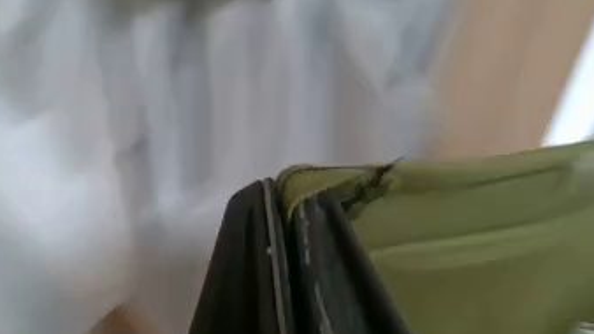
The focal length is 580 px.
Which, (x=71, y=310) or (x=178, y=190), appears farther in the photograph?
(x=71, y=310)

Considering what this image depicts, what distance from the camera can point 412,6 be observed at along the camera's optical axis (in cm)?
39.2

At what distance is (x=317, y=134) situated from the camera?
45.2 cm

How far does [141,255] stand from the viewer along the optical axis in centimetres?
53.3

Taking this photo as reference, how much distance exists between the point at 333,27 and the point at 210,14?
0.083 meters

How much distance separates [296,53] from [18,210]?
12.05 inches

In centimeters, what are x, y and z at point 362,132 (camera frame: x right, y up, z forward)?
(4.8, 2.5, 44.5)

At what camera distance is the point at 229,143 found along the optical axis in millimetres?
464

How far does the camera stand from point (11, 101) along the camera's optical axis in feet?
1.554

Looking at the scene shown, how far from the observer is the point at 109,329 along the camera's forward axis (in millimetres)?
794

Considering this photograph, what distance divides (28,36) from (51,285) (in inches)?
13.24

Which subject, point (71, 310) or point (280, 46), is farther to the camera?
point (71, 310)

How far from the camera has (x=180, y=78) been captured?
0.422 m

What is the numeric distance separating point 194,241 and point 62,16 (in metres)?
0.226

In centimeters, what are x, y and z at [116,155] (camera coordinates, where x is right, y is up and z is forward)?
(-15.4, 1.0, 47.4)

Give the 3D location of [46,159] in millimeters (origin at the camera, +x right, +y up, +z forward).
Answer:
(-228, 8, 499)

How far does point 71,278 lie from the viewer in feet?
1.801

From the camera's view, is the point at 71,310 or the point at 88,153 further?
the point at 71,310

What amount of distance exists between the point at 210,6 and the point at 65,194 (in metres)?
0.238

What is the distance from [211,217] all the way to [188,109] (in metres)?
0.119

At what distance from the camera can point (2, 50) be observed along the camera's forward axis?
44.6cm
